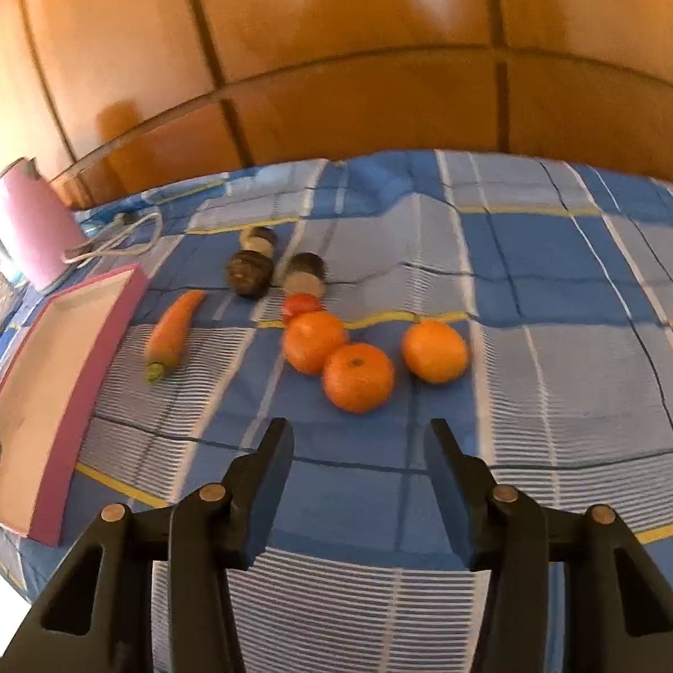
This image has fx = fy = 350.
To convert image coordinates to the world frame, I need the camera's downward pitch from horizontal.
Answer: 47 deg
